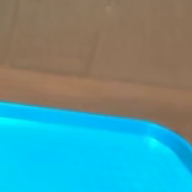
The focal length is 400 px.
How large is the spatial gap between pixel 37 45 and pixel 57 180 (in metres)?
0.289

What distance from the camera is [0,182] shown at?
369 mm

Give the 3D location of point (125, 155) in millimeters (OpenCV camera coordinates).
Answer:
(31, 71, 493)

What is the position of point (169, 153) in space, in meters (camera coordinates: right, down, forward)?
(0.087, 0.072, 0.536)

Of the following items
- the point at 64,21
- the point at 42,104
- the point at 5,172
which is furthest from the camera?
the point at 64,21

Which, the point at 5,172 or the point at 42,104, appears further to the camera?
the point at 42,104

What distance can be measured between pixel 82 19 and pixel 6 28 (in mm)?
120

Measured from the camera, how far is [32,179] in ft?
1.289

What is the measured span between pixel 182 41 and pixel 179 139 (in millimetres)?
245

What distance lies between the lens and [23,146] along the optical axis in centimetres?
43.8

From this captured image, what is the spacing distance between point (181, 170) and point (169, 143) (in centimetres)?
4.7

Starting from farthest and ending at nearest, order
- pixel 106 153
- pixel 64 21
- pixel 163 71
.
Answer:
1. pixel 163 71
2. pixel 64 21
3. pixel 106 153

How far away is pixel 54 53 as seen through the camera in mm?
654

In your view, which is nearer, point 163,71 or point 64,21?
point 64,21

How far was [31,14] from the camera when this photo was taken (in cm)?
60.8

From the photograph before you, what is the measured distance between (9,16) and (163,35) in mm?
265

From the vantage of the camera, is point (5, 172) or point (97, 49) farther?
point (97, 49)

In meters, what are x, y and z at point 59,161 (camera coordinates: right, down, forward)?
(-0.040, 0.071, 0.436)

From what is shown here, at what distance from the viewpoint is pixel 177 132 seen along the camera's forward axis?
61.0 cm

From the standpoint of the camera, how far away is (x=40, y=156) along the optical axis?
1.418 feet

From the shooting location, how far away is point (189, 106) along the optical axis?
713 mm

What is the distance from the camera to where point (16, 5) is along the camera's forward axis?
1.943ft

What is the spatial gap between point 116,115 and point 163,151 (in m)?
0.092
